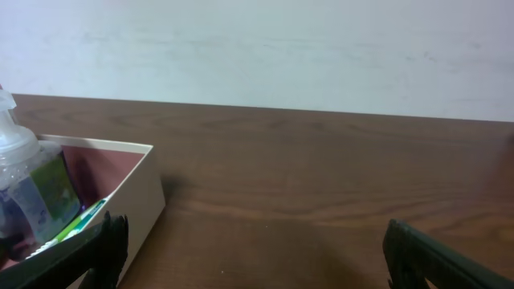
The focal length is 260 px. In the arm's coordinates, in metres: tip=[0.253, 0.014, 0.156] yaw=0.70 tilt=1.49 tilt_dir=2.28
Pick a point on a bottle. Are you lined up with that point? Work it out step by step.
Bottle: pixel (33, 189)
Spot straight below the gripper: below the picture
Error right in the picture: about -0.208 m
Error up in the picture: about 0.121 m
Picture right, in the arm's axes = (cos(yaw), sin(yaw)) = (cos(0.70), sin(0.70)) = (0.765, 0.644)
Picture up, in the arm's axes = (-sin(yaw), cos(yaw)) = (-0.644, 0.765)
Move = error right * picture right + error up * picture up = -0.208 * (0.765, 0.644) + 0.121 * (-0.644, 0.765) = (-0.237, -0.041) m
Target = tip + move = (0.253, 0.014) + (-0.237, -0.041) = (0.016, -0.027) m
Length of the move = sqrt((-0.237)^2 + (-0.041)^2) = 0.241 m
Lined up (within 0.02 m)? 0.241 >= 0.02, so no
